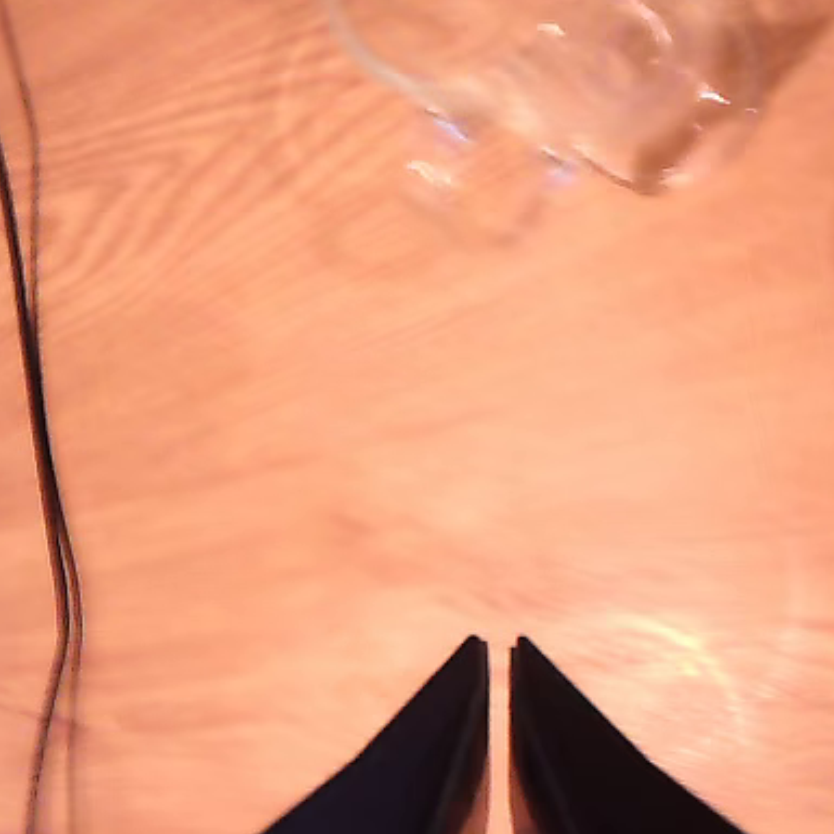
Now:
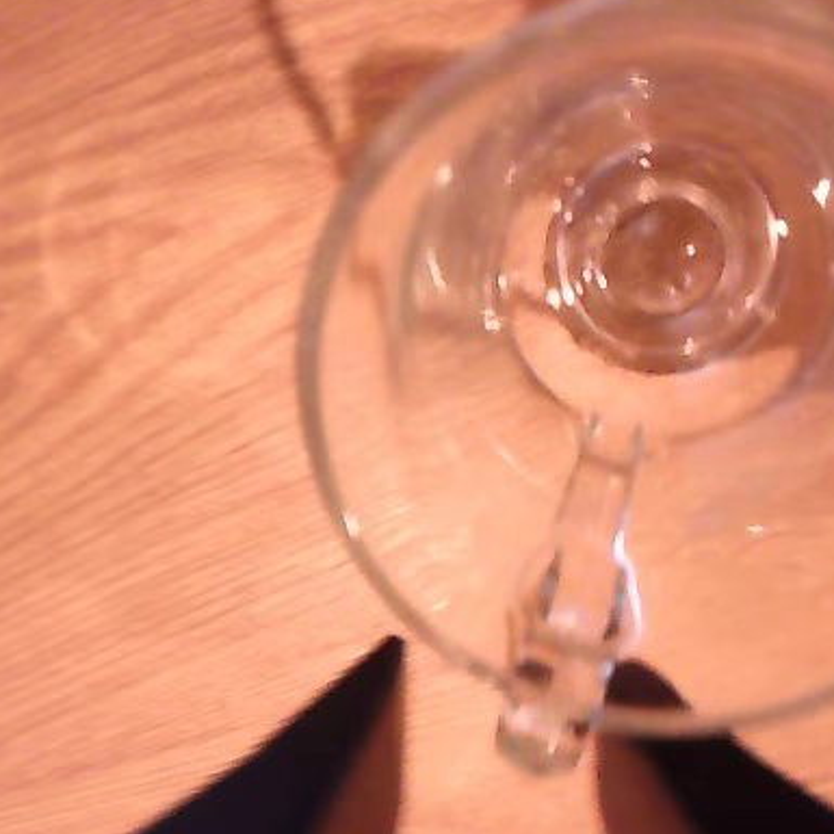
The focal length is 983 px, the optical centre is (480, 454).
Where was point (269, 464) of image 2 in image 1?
[386, 246]
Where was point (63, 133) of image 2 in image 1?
[311, 17]
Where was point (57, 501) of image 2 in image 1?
[249, 267]
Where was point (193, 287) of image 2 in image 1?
[365, 118]
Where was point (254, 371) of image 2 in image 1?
[389, 178]
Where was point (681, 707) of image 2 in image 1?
on the gripper
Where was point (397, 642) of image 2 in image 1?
on the gripper
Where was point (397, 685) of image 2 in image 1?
on the gripper
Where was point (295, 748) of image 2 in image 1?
on the gripper
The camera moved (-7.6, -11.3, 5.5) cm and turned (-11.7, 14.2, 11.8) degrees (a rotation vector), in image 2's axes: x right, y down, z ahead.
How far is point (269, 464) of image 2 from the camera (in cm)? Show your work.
Same point in image 1: (386, 246)
Lens distortion: small
Without the rotation = (386, 246) rotated by (11.7, -14.2, -11.8) degrees = (44, 57)
Disparity in y = 57 − 464 = -407 px
Pixels from centre = 57 − 454 = -397 px
Depth = (focal length × move down − pixels from centre × move ahead) / disparity = (983 × (-11.3) − (-397) × 5.5) / (-407) = (-11107.9 − (-2183.5)) / (-407) = -8924.4 / (-407) = 21.9 cm
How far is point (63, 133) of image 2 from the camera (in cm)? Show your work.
Same point in image 1: (311, 17)
Lens distortion: small
Without the rotation = (311, 17) rotated by (11.7, -14.2, -11.8) degrees = (-131, -226)
Disparity in y = -226 − 133 = -359 px
Pixels from centre = -226 − 454 = -680 px
Depth = (focal length × move down − pixels from centre × move ahead) / disparity = (983 × (-11.3) − (-680) × 5.5) / (-359) = (-11107.9 − (-3740)) / (-359) = -7367.9 / (-359) = 20.5 cm
